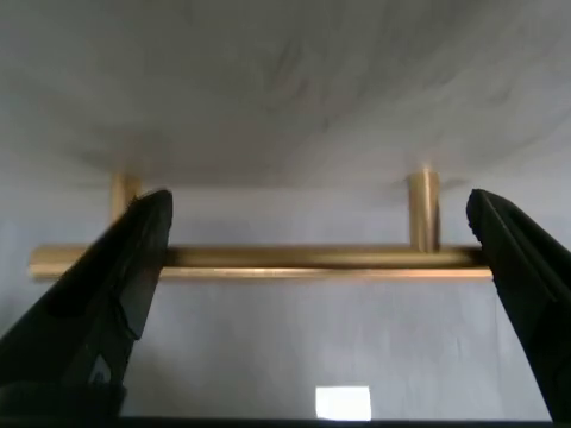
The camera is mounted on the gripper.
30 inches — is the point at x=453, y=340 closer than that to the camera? Yes.
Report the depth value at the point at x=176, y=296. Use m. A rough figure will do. 0.54 metres.
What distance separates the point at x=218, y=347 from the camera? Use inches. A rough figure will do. 21 inches.
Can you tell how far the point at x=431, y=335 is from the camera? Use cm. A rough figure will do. 55 centimetres.
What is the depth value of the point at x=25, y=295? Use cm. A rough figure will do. 54 centimetres.
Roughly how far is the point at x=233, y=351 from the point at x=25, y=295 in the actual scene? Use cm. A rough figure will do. 30 centimetres.
